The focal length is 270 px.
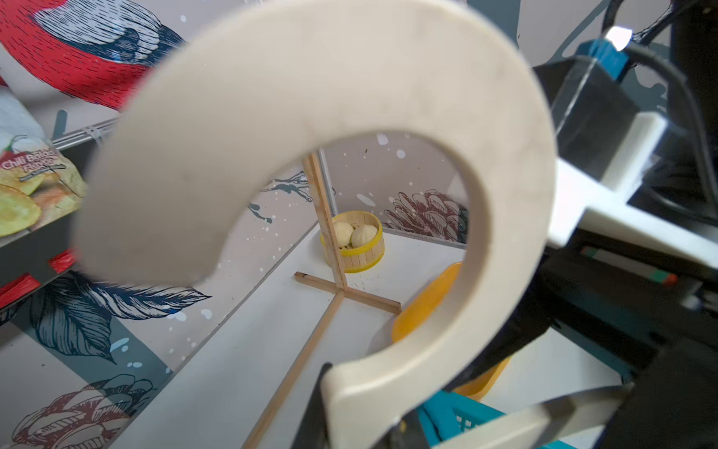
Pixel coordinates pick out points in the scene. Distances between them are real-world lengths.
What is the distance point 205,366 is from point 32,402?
0.763 feet

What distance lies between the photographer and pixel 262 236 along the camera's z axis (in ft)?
2.44

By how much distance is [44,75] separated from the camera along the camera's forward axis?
35.9 centimetres

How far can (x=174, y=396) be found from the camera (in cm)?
49.9

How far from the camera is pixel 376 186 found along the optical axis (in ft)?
2.63

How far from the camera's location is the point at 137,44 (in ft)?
1.45

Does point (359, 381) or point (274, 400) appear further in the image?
point (274, 400)

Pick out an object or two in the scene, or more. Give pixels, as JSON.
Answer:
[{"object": "cream hanger", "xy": [342, 89]}]

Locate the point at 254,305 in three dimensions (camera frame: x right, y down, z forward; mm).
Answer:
(-248, 181, 642)

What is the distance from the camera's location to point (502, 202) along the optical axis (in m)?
0.05

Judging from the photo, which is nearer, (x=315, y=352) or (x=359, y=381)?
(x=359, y=381)

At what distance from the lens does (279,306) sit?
2.069 feet

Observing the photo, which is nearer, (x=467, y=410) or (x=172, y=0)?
(x=467, y=410)

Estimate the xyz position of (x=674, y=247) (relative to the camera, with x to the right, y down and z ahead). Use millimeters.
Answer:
(109, 7, 97)

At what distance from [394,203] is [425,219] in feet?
0.33

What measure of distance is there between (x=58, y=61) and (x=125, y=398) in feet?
1.76

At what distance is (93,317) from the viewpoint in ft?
1.49

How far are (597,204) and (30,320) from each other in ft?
2.13
